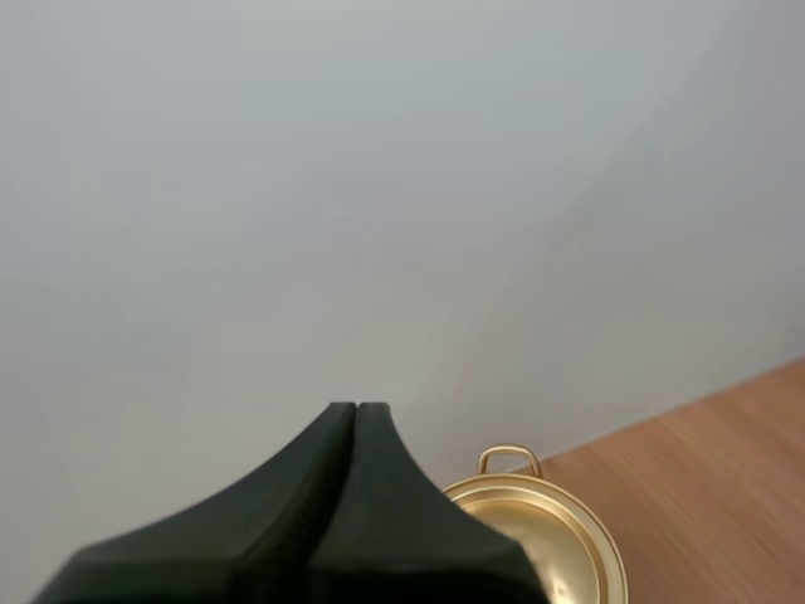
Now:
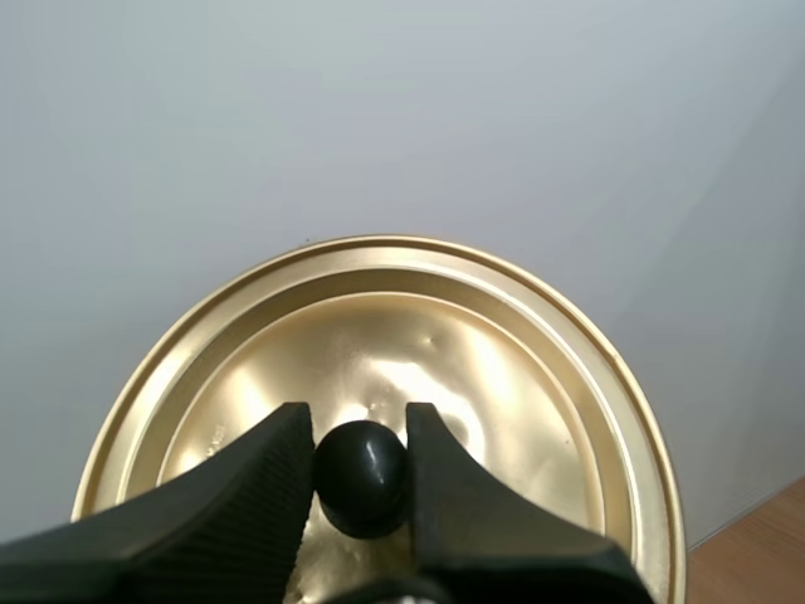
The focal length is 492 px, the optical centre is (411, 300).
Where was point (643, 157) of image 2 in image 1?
out of view
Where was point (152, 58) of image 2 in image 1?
out of view
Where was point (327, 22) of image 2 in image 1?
out of view
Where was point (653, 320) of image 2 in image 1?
[783, 20]
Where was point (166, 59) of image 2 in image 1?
out of view
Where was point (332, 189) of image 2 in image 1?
out of view
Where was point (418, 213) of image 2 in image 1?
out of view
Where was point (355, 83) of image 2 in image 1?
out of view
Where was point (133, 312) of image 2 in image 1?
out of view
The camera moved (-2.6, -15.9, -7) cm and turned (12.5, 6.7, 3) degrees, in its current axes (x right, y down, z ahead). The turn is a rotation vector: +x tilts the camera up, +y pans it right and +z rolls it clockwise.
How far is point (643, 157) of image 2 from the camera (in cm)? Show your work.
Same point in image 1: out of view, so can't triangulate
Depth by eye: about 47.7 cm
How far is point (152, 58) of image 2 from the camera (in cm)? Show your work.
Same point in image 1: out of view, so can't triangulate
Depth by eye: about 30.8 cm
